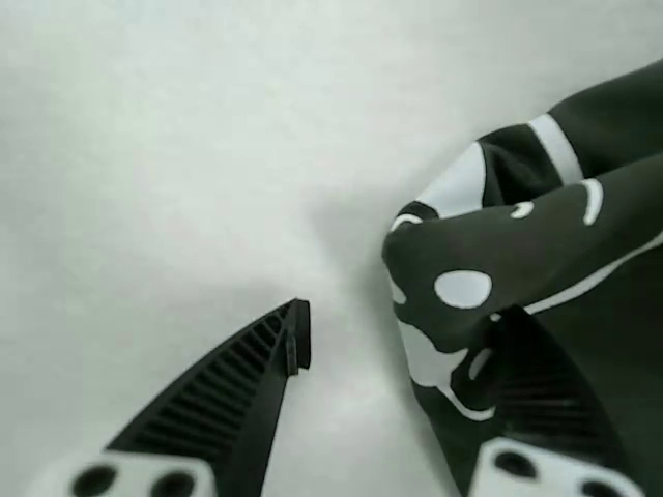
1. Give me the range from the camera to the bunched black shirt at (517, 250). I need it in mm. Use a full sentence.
From the lens, the bunched black shirt at (517, 250) is about 106 millimeters away.
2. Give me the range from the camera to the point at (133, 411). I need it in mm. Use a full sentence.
From the lens, the point at (133, 411) is about 153 millimeters away.
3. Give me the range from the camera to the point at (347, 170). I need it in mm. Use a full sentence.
From the lens, the point at (347, 170) is about 132 millimeters away.
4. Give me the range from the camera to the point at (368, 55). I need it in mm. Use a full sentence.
From the lens, the point at (368, 55) is about 128 millimeters away.
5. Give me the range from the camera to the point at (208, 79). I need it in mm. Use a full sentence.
From the lens, the point at (208, 79) is about 132 millimeters away.
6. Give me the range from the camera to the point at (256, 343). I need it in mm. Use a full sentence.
From the lens, the point at (256, 343) is about 111 millimeters away.
